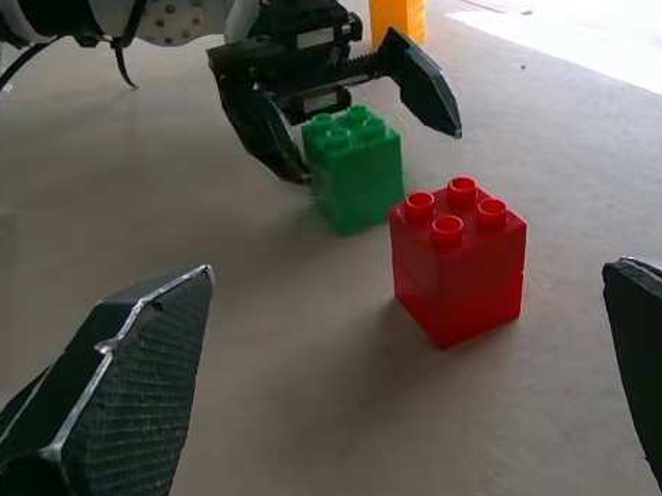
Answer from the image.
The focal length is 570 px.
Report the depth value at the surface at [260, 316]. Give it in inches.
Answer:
It's 7.7 inches away.
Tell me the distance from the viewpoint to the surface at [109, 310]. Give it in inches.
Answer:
It's 3.1 inches away.
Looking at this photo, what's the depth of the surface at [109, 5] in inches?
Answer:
12.6 inches or so.
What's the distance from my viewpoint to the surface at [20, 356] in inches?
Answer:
Estimated at 7.7 inches.
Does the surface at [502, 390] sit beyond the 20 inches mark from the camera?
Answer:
no
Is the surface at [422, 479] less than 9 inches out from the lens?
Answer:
yes
